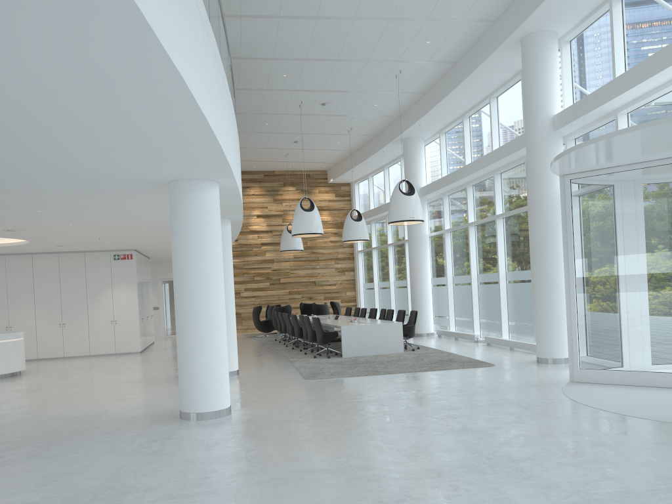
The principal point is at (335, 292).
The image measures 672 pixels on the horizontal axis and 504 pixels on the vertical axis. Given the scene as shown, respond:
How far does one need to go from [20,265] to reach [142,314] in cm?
367

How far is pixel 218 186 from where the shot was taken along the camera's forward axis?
25.6 feet

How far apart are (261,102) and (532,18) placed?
25.1 ft

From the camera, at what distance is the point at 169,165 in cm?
666

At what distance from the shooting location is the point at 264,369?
1220 centimetres

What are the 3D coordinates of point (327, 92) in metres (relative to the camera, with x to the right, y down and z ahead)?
(-0.23, -5.18, 15.10)

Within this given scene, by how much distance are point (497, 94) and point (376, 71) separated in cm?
295

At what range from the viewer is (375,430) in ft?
21.2

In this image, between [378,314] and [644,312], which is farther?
[378,314]

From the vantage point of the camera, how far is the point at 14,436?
7.12 meters

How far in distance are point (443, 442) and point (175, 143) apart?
3.98m

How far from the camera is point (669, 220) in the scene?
7.91 metres

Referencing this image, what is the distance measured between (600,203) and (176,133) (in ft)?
20.2

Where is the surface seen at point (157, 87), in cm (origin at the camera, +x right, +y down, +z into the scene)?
(-129, -147, 418)

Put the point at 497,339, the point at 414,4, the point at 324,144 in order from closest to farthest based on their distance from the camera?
the point at 414,4 < the point at 497,339 < the point at 324,144

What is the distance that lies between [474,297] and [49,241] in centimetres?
1089

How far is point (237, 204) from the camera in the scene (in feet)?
32.1

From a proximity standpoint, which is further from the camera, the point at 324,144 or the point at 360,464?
the point at 324,144

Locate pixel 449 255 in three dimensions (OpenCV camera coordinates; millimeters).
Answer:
(3387, -1092, 17310)

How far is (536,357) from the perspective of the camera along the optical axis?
11173 mm

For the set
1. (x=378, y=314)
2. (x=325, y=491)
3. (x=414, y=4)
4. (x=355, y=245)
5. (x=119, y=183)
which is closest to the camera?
(x=325, y=491)

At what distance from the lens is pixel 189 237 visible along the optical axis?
745 centimetres

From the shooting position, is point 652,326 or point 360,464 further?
point 652,326
